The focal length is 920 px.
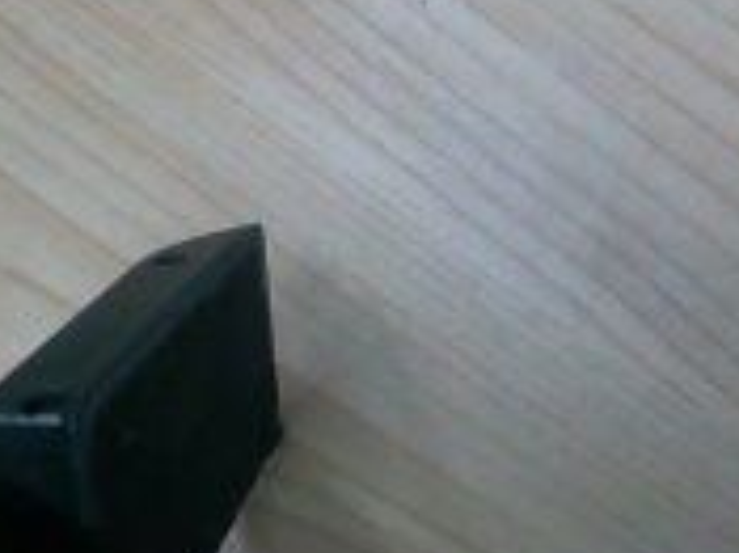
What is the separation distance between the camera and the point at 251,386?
0.087 m

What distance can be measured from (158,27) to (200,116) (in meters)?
0.018

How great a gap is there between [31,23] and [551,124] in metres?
0.075

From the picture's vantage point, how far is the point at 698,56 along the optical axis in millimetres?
118

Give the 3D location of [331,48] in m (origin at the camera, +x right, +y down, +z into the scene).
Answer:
(-0.005, -0.031, 0.128)

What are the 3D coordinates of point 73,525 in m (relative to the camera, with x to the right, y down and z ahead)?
(-0.019, 0.016, 0.065)

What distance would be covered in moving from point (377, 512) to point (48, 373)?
0.142ft

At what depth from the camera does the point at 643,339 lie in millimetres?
103

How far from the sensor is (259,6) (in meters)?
0.134

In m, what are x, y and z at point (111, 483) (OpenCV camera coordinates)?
(-0.017, 0.014, 0.066)

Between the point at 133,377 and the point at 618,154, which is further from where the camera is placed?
the point at 618,154

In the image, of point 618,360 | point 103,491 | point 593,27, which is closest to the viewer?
point 103,491

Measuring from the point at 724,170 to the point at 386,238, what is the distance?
4.3cm

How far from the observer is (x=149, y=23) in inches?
5.32

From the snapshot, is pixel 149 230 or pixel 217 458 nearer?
pixel 217 458

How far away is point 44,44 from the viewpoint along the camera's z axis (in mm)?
136

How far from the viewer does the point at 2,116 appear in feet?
0.431

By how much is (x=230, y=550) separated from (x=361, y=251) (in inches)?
1.44

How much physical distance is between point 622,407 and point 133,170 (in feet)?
0.226

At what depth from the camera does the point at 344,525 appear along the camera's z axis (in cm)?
10.0

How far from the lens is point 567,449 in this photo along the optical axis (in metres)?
0.099

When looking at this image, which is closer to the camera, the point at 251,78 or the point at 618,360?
the point at 618,360

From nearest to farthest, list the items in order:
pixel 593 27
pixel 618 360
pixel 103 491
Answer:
1. pixel 103 491
2. pixel 618 360
3. pixel 593 27
